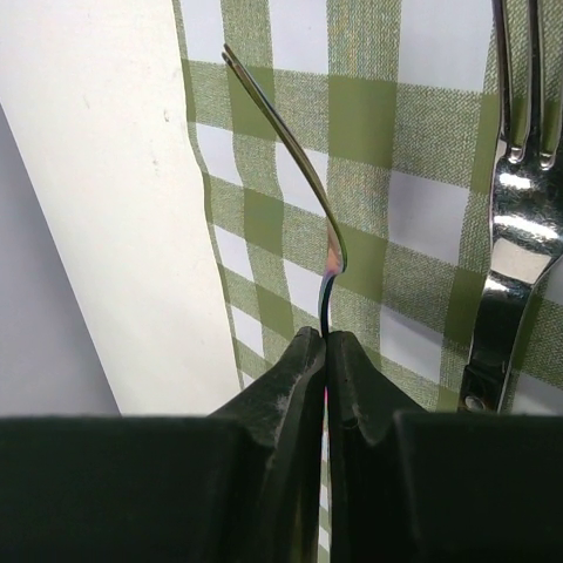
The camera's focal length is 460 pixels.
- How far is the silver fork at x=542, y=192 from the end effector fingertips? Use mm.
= 77
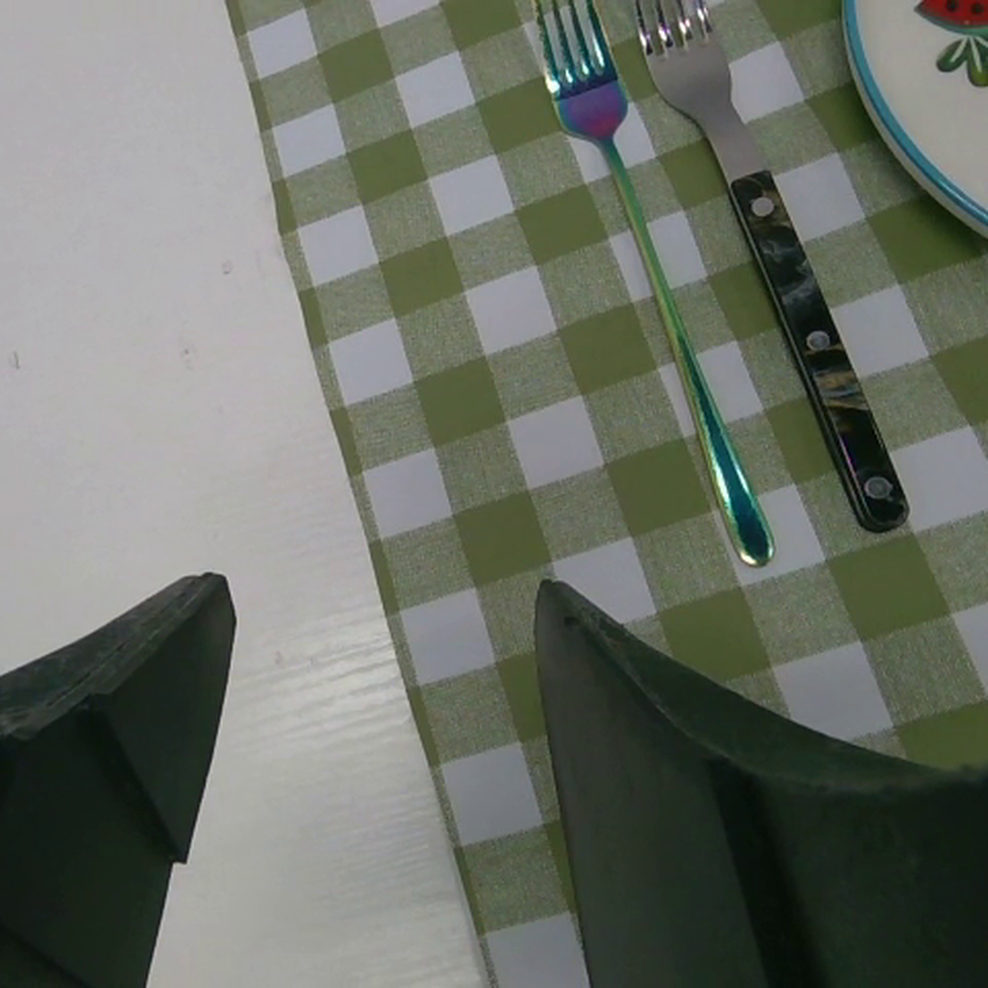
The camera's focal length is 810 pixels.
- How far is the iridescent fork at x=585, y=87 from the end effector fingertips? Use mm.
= 216
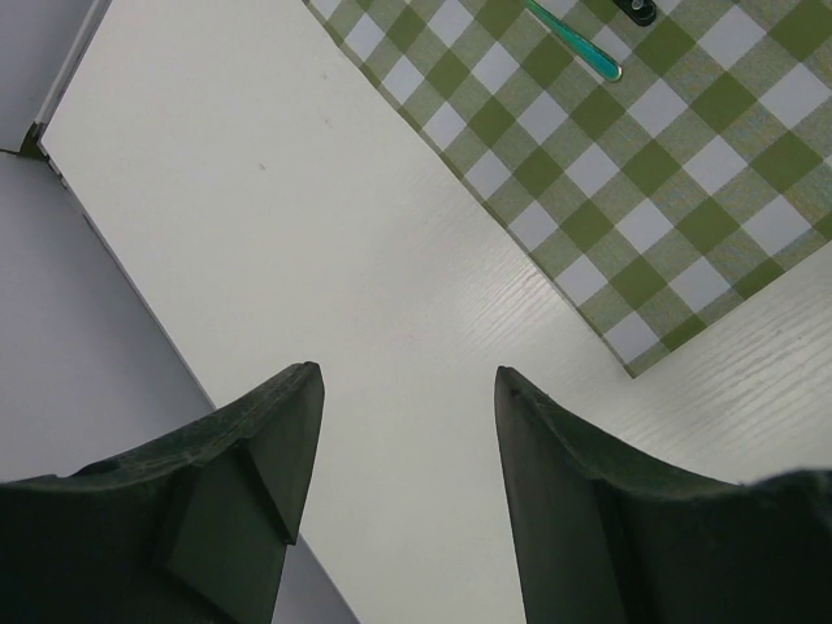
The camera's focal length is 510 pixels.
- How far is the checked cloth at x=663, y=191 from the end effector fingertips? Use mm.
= 236
